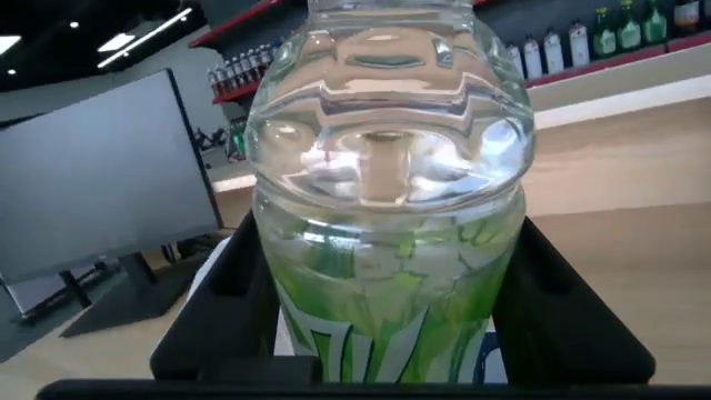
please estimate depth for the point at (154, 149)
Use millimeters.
637

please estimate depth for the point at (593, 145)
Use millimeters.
454

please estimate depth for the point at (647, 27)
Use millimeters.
1306

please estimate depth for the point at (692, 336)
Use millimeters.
293

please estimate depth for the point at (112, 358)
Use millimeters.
567

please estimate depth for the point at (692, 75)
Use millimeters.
324

